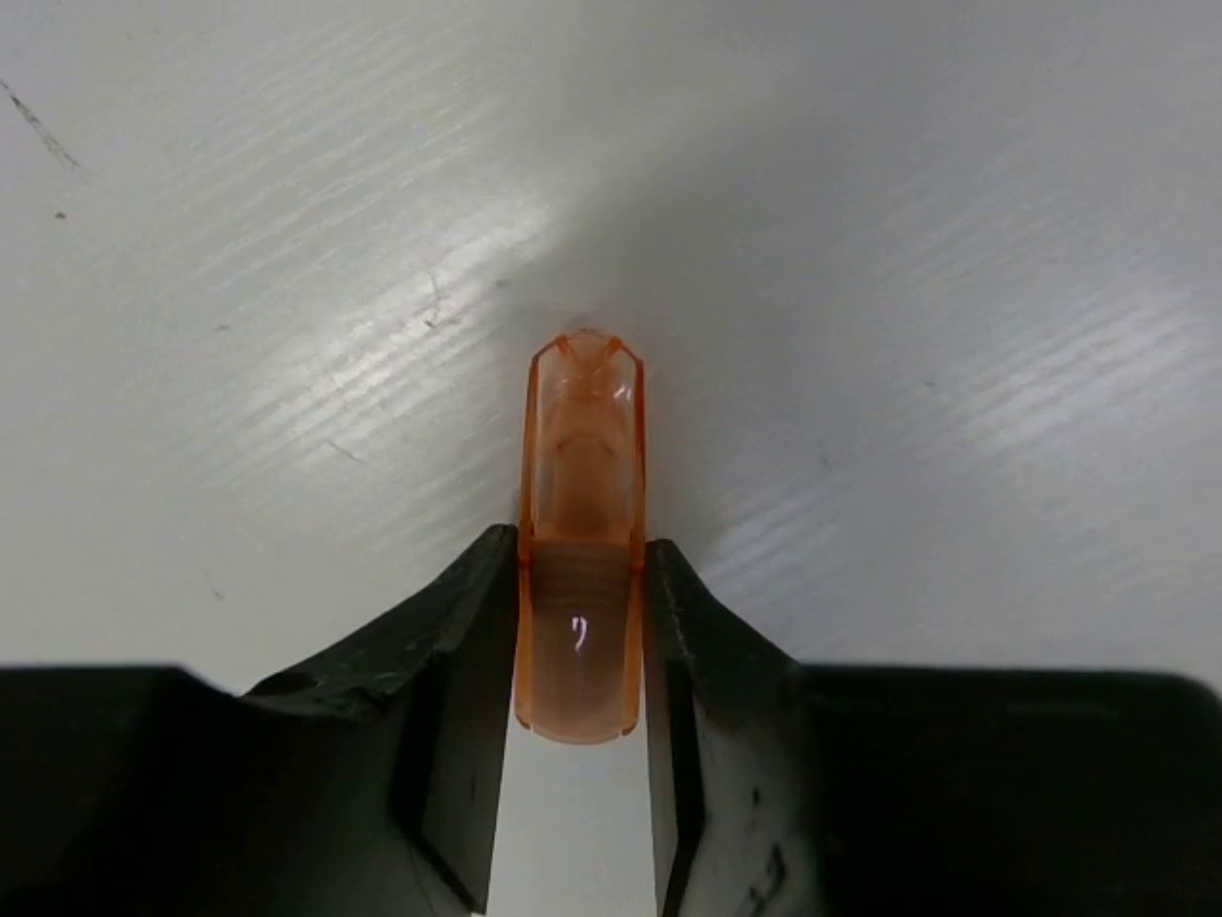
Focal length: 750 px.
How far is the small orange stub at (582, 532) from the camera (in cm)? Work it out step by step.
True span ≈ 8.1 cm
Opposite edges: (576, 742), (588, 331)
Apparent span = √((588 − 576)² + (742 − 331)²) = 411 px
Depth = focal length × true span / apparent span = 750 × 8.1 / 411 = 14.8 cm
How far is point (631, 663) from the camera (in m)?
0.15
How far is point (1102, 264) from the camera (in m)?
0.14
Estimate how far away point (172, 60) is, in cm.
12.7
